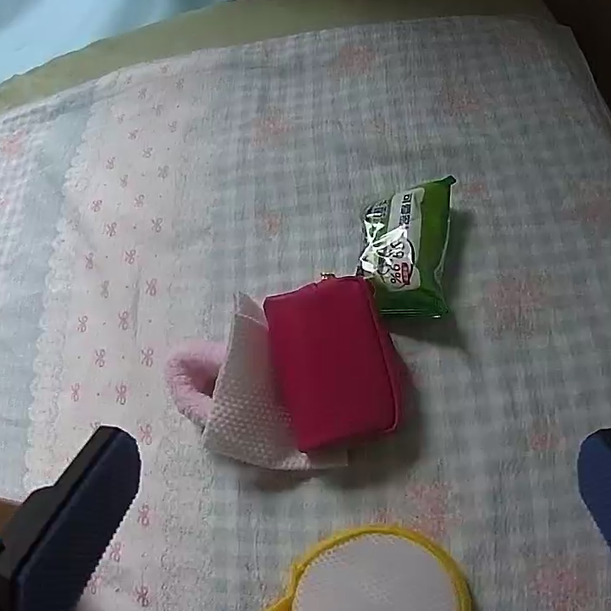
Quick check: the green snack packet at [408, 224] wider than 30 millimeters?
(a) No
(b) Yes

(b) Yes

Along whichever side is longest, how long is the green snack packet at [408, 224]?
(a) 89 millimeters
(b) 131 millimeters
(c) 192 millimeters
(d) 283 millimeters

(a) 89 millimeters

